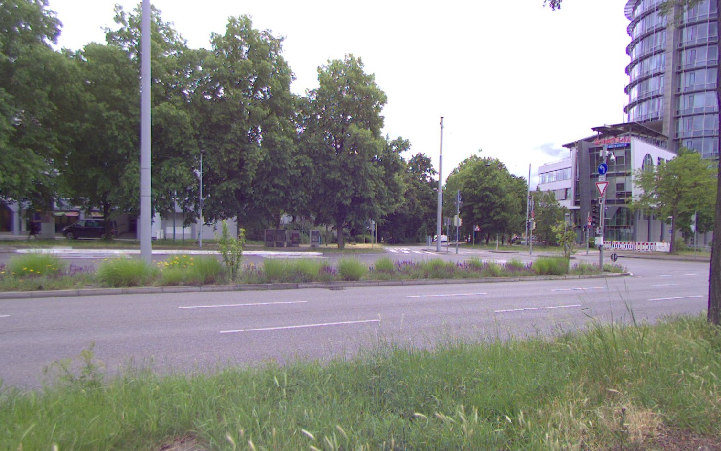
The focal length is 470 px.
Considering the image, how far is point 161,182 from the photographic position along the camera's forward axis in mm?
29314

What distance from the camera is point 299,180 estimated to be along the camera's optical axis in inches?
1318

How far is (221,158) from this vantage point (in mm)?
31207

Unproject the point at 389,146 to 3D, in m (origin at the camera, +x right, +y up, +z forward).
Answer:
(2.21, 5.80, 36.45)

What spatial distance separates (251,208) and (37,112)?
551 inches

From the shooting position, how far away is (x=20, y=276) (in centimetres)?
1138

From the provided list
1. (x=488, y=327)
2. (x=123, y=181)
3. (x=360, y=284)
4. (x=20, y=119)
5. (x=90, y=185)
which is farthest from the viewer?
(x=90, y=185)

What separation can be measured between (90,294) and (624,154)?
76.7 metres

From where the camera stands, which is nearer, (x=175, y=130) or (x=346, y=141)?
(x=175, y=130)

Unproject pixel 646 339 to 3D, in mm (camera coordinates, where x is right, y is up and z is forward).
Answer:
(3512, -1343, 5888)

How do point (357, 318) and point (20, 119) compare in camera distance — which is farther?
point (20, 119)

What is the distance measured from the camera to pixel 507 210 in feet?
199

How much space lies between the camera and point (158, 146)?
99.9 ft

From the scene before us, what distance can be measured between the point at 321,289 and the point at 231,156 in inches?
885

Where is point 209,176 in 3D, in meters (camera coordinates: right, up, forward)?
(-10.64, 3.29, 32.68)

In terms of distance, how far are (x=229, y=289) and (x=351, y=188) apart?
70.1 ft

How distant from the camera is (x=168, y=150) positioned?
101 feet

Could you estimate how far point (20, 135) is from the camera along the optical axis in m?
25.2

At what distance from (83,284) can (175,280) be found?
91.7 inches

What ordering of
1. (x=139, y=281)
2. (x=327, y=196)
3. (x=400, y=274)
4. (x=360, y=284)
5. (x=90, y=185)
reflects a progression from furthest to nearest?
1. (x=327, y=196)
2. (x=90, y=185)
3. (x=400, y=274)
4. (x=360, y=284)
5. (x=139, y=281)

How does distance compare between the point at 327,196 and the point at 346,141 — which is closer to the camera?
the point at 346,141

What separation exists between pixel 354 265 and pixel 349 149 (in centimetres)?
2140

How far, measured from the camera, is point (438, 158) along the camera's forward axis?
1671 inches
